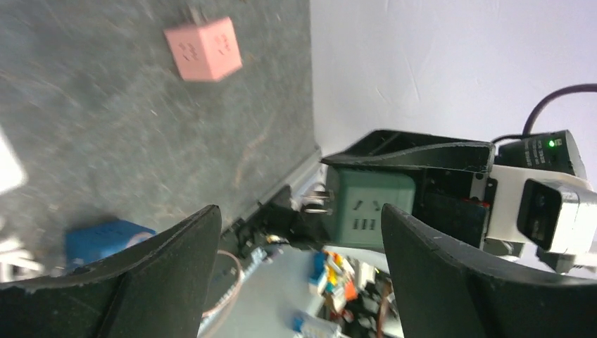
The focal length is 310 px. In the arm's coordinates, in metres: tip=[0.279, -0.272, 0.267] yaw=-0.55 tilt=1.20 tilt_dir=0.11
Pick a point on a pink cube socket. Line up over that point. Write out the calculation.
Pink cube socket: pixel (204, 46)
Going straight down, the gripper lands at: (30, 158)
Gap right in the image ~ 0.158 m
Gap up in the image ~ 0.103 m
Image right, in the arm's axes = (cos(yaw), sin(yaw)) = (cos(-0.55), sin(-0.55)) = (0.853, -0.523)
Image up, in the arm's axes = (-sin(yaw), cos(yaw)) = (0.523, 0.853)
Move = gap right * image right + gap up * image up = 0.158 * (0.853, -0.523) + 0.103 * (0.523, 0.853) = (0.189, 0.005) m
Goal = tip + move = (0.279, -0.272) + (0.189, 0.005) = (0.468, -0.267) m
Length of the move = sqrt(0.189**2 + 0.005**2) = 0.189 m
Lined up before moving (within 0.02 m)? 0.189 >= 0.02, so no
